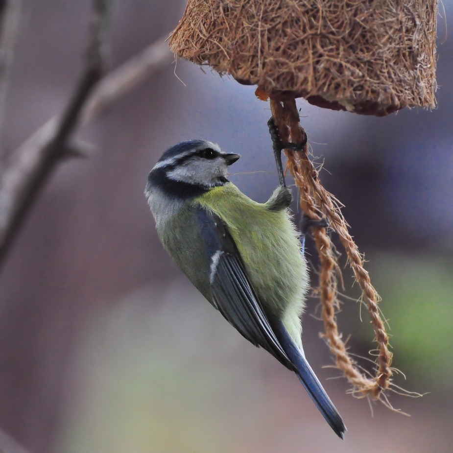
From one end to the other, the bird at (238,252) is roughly 12cm.
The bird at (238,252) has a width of 4cm.
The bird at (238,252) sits 24cm from the camera.
